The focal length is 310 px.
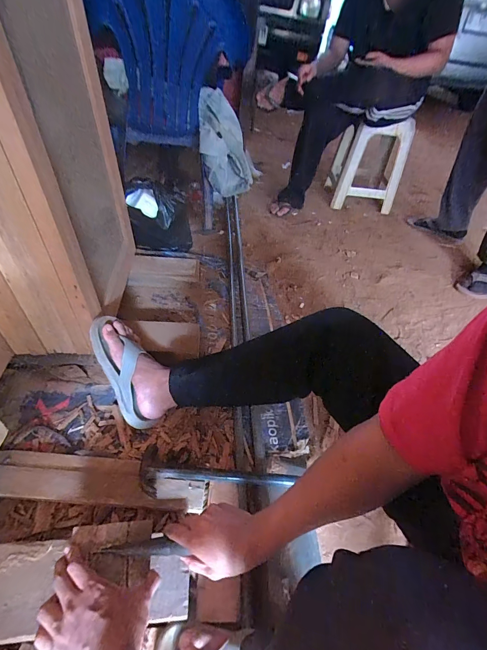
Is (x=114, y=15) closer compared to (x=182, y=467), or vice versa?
(x=182, y=467)

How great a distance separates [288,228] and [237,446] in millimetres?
1163

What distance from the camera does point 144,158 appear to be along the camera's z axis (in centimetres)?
139.3

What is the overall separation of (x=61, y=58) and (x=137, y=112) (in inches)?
20.74

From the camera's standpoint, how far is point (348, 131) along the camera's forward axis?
1641 millimetres

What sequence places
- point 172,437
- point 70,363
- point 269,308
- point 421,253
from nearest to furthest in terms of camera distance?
point 172,437 → point 70,363 → point 269,308 → point 421,253

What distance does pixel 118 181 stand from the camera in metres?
0.97

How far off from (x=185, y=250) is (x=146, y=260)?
190 millimetres

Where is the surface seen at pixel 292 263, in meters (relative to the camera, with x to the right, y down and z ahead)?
(0.217, -0.272, 1.372)

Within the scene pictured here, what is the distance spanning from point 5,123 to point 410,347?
1.16 meters

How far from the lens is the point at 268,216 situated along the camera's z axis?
1.71 metres

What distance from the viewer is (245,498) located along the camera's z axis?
64.3 centimetres

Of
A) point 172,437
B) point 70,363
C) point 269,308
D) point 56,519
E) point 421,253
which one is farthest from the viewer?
point 421,253

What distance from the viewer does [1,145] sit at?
18.17 inches

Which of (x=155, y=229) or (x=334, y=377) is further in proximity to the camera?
(x=155, y=229)

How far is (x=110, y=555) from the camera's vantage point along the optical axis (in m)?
0.46

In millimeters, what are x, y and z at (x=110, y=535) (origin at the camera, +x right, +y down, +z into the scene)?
(-205, 324, 480)

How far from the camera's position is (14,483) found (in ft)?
2.01

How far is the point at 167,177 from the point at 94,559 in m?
1.45

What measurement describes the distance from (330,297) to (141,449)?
2.840 feet

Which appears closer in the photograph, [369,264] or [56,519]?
[56,519]

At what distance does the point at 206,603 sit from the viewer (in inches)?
20.24

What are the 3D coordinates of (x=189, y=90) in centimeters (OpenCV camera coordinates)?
(-19.3, -84.0, 111.6)
